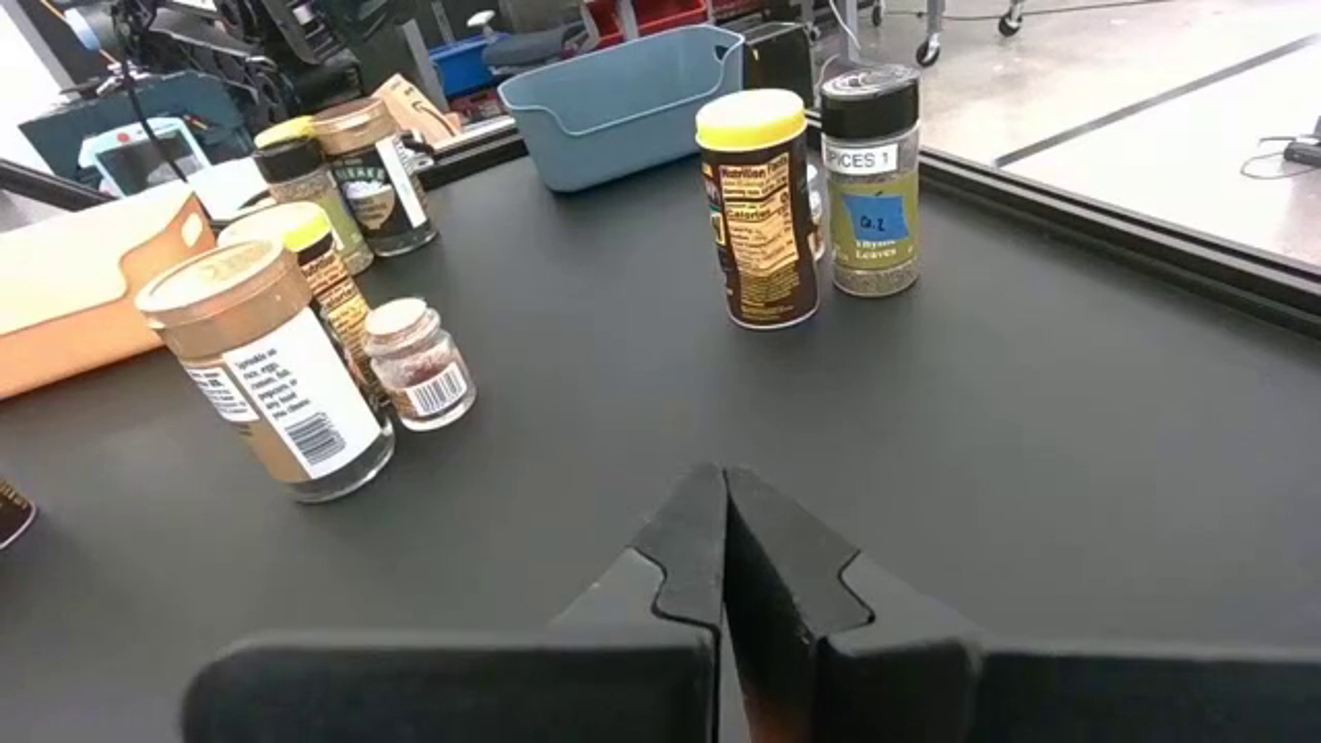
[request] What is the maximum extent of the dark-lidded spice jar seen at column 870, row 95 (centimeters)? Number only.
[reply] 11
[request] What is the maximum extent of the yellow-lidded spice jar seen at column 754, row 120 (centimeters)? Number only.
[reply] 11
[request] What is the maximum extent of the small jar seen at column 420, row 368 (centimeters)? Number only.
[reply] 7
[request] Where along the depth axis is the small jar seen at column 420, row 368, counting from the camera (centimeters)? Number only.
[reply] 32
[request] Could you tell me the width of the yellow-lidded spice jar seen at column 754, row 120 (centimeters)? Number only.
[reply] 5
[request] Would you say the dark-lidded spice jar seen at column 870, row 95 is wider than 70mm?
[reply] No
